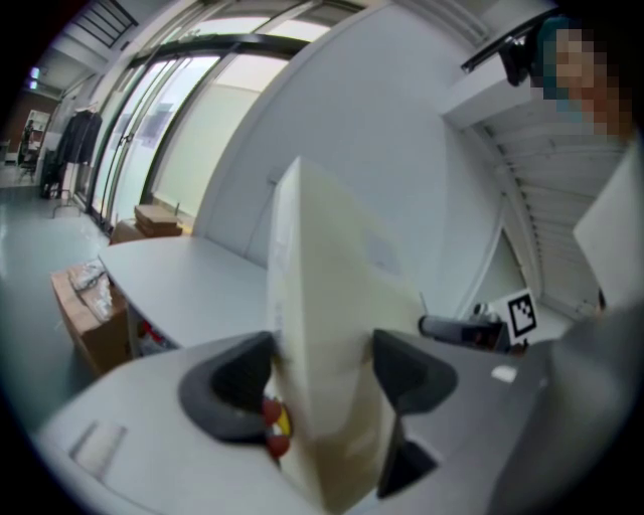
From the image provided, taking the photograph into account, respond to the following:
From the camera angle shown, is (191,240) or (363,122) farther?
(363,122)

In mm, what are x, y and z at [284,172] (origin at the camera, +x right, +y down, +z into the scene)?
(-218, -474, 767)

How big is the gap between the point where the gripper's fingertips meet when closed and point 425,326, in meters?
0.140

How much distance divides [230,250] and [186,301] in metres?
0.554

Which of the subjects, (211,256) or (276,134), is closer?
(211,256)

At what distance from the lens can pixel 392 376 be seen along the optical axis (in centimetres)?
6.3

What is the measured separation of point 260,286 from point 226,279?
143mm

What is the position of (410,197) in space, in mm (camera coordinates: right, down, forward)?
(567, -393, 879)

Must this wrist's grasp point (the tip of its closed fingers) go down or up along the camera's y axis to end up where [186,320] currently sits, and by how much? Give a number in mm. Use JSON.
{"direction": "down", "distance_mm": 100}

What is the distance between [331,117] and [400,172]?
55.4 cm

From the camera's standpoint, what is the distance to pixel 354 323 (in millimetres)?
97

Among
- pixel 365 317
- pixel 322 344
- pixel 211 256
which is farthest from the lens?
pixel 211 256

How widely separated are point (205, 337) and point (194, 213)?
1226 mm

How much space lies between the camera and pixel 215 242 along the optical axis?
2.651 feet

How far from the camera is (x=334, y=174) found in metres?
0.805

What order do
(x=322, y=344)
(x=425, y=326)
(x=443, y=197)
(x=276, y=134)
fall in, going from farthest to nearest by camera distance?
(x=443, y=197)
(x=276, y=134)
(x=425, y=326)
(x=322, y=344)

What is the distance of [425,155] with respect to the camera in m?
0.832

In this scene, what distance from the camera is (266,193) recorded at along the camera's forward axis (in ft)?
2.594

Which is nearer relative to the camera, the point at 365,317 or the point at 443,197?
the point at 365,317

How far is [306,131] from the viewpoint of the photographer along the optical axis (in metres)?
0.734

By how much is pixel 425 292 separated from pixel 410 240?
0.453 meters

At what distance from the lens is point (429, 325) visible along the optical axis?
161 mm

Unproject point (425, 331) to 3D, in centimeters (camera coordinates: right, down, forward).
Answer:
(13.1, 9.6, 16.4)

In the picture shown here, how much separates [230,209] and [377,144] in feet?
3.199

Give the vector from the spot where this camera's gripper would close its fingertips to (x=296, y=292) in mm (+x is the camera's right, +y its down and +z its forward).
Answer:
(-23, -34, -26)

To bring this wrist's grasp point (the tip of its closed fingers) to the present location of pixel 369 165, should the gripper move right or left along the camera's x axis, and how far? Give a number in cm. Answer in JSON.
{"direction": "right", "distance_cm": 27.1}

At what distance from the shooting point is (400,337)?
7.0 cm
